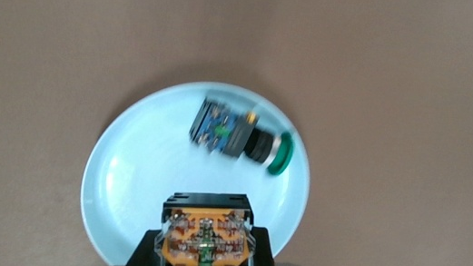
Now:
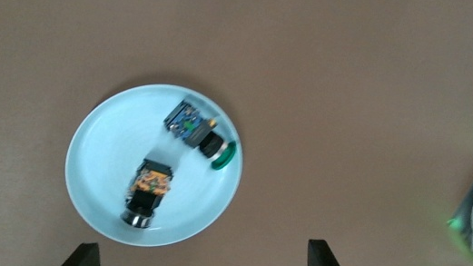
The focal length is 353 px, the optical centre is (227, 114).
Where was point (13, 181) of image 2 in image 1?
[34, 257]
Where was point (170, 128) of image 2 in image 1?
[199, 141]
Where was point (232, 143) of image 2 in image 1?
[286, 135]
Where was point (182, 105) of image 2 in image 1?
[206, 107]
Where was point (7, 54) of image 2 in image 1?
out of view
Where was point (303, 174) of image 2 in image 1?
[389, 145]
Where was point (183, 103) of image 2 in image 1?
[206, 102]
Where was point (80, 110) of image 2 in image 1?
[82, 150]
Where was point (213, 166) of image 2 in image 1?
[271, 172]
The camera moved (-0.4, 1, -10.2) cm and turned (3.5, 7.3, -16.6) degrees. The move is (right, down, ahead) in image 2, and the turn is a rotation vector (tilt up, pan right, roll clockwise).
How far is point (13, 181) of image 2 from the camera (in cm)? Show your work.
In image 1: (34, 257)
Lens distortion: small
Without the rotation = (34, 257) rotated by (-3.5, -7.3, 16.6) degrees = (-76, 221)
Parallax in x = -76 - 13 = -89 px
Pixels from centre = -76 - 227 = -303 px
Depth = (focal length * move right - pixels from centre * move ahead) / parallax = (353 * (-0.4) - (-303) * (-10.2)) / (-89) = (-141.2 - 3090.6) / (-89) = -3231.8 / (-89) = 36.3 cm
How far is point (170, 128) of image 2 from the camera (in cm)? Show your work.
In image 1: (199, 141)
Lens distortion: small
Without the rotation = (199, 141) rotated by (-3.5, -7.3, 16.6) degrees = (143, 147)
Parallax in x = 143 - 170 = -27 px
Pixels from centre = 143 - 227 = -84 px
Depth = (focal length * move right - pixels from centre * move ahead) / parallax = (353 * (-0.4) - (-84) * (-10.2)) / (-27) = (-141.2 - 856.8) / (-27) = -998 / (-27) = 37.0 cm
